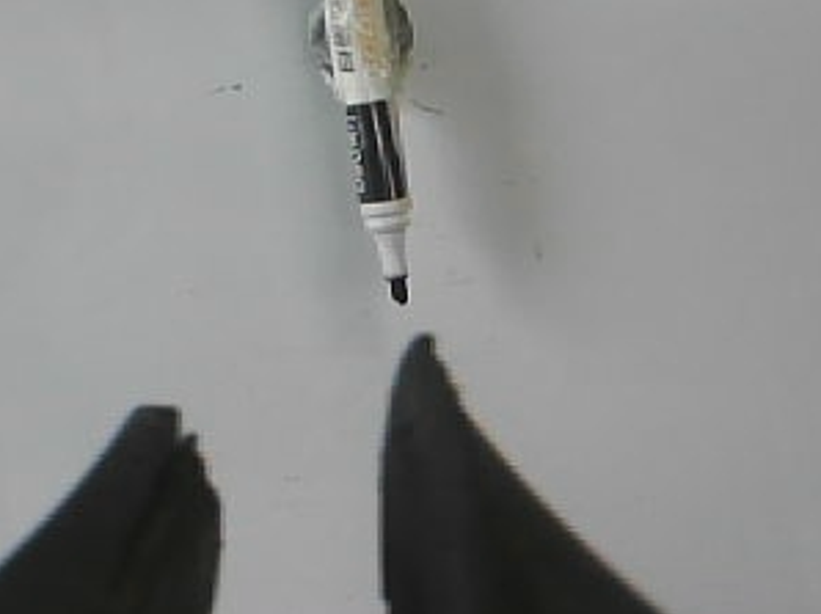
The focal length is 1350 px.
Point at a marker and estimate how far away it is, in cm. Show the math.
Pixel: (367, 34)
Endpoints: (327, 63), (404, 55)
Apparent span = √((404 − 327)² + (63 − 55)²) = 77 px
Physical span ≈ 2.2 cm
Depth = focal length × physical span ÷ apparent span = 1350 × 2.2 ÷ 77 = 38.6 cm
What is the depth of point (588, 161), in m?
0.403
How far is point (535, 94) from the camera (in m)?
0.401
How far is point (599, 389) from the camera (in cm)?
41.2
